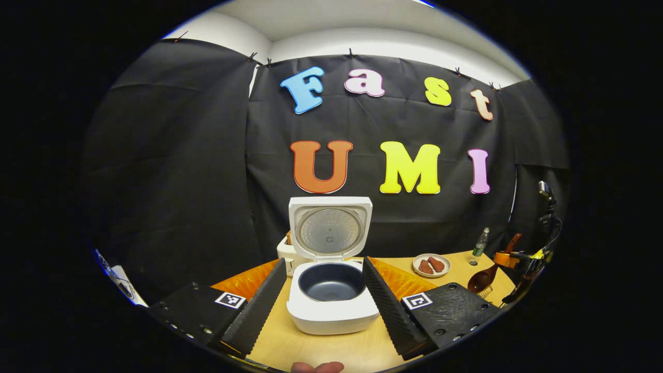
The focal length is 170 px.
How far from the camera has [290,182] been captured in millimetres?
806

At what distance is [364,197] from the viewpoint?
44.1 cm

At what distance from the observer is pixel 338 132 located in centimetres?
76.0

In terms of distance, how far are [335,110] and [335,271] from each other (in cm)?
80.1

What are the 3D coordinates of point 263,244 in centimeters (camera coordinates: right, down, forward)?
(-39.0, 36.7, 85.3)

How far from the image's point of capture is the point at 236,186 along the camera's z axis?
28.54 inches

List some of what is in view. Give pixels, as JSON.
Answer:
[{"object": "spoon", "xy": [481, 280]}]

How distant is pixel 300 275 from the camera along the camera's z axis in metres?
0.395

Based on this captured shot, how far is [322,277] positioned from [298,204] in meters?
0.291

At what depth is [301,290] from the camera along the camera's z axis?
329 millimetres

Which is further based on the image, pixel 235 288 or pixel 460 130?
pixel 460 130

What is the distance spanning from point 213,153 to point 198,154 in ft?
0.281

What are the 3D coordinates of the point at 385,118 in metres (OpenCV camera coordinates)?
(0.271, -0.395, 0.722)

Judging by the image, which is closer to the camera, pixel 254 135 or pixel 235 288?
pixel 235 288

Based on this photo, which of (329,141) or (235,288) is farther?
(329,141)

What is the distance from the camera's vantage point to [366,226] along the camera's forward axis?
45.2 cm

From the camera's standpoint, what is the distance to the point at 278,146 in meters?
0.790

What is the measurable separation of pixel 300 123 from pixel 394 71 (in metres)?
0.652
